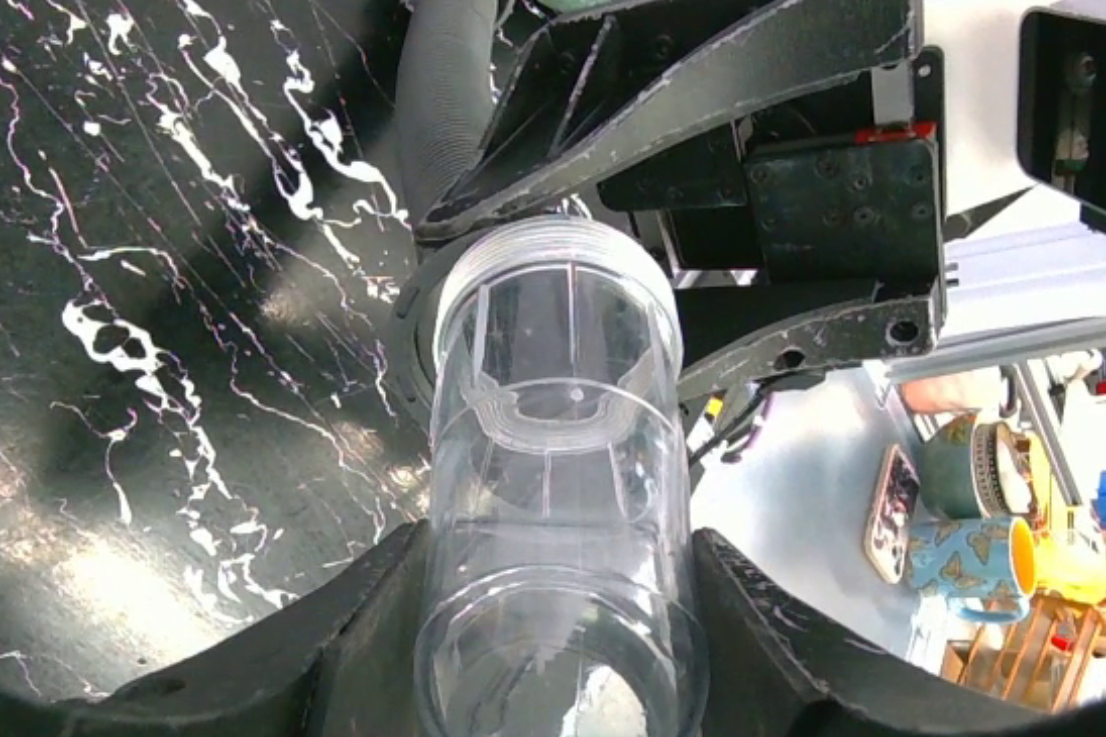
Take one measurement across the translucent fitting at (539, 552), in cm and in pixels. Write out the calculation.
Real size ~ 4.1 cm
Edges: (433, 547), (687, 559)
Size in pixels = sqrt((687 - 433)**2 + (559 - 547)**2) = 254 px
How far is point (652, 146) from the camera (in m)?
0.19
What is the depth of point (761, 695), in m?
0.09
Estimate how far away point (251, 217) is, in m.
0.40
